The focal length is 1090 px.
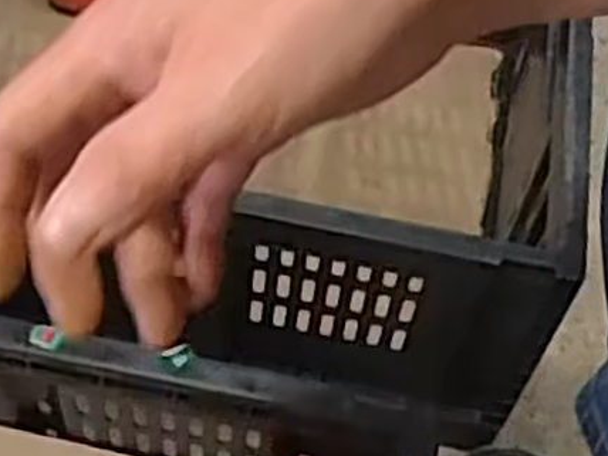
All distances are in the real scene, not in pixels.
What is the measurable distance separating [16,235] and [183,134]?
6.8 cm

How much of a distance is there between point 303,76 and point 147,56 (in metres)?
0.041

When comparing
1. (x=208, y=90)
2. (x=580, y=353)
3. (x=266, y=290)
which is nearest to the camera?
(x=208, y=90)

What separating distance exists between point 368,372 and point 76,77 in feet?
1.558

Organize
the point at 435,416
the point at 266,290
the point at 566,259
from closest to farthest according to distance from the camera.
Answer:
the point at 566,259 → the point at 266,290 → the point at 435,416

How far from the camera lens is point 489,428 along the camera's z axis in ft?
2.387

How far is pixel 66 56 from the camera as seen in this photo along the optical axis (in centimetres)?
27.0

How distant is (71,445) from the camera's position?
23.50 inches

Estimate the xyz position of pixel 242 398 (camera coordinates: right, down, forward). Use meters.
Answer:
(-0.029, 0.081, 0.518)

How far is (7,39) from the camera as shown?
93.5 cm

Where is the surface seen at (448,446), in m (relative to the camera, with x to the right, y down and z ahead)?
(0.099, 0.151, 0.755)

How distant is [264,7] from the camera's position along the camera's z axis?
0.249m

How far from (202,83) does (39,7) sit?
2.517 ft

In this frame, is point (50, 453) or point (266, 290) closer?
point (50, 453)

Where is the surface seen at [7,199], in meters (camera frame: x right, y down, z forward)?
(-0.078, -0.007, 0.284)

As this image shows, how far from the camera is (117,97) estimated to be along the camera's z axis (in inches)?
10.56

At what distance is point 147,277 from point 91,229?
0.059 m

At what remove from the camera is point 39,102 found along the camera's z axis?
0.897 ft

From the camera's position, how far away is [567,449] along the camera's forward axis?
0.755 metres

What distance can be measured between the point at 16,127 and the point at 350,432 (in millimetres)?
295

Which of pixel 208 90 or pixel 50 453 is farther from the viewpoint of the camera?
pixel 50 453

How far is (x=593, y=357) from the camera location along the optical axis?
819 mm

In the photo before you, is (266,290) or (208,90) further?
(266,290)
